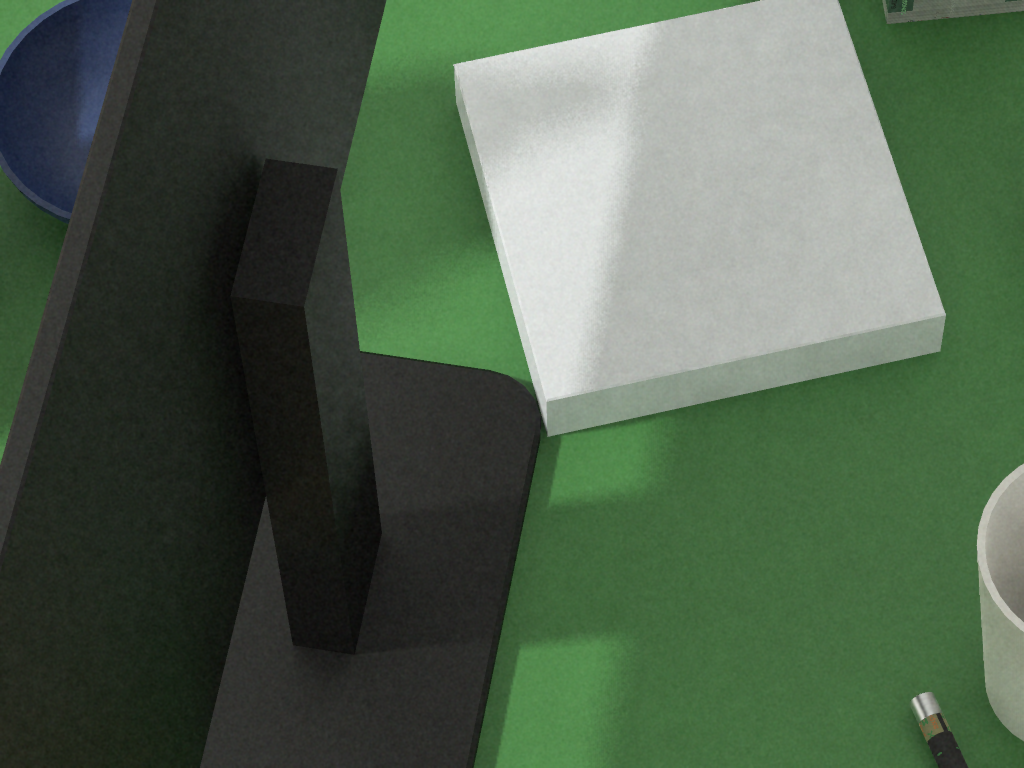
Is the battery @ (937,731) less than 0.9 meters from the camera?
no

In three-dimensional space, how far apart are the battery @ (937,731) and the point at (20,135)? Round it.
~0.5 meters

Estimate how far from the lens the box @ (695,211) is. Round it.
~1.5 meters

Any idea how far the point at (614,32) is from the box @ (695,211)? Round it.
~0.1 meters

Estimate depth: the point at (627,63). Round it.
~1.5 meters

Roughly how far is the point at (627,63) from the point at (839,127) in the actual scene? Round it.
~0.1 meters

